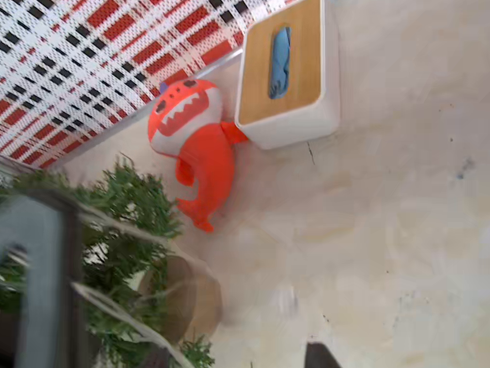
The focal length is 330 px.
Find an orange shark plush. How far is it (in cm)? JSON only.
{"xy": [188, 135], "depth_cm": 45.6}
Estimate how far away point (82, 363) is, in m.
0.124
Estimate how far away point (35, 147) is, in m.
0.858
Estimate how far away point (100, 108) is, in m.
0.766
